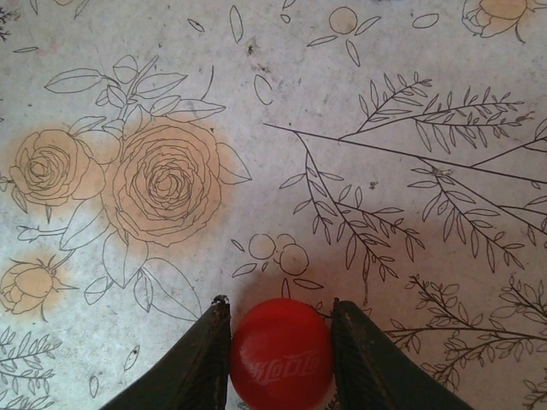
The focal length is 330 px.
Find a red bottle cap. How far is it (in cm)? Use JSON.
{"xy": [282, 365], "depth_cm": 8.4}
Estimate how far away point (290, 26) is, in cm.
10.8
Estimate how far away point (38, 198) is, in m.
0.110
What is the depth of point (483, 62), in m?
0.101
